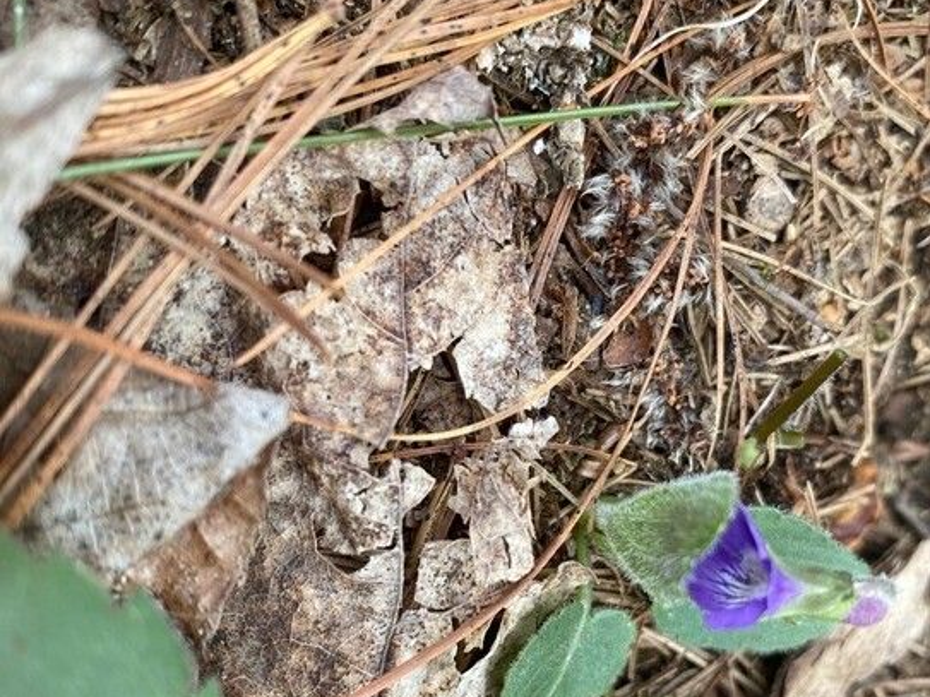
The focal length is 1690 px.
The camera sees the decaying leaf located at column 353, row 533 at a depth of twenty-two centimetres.
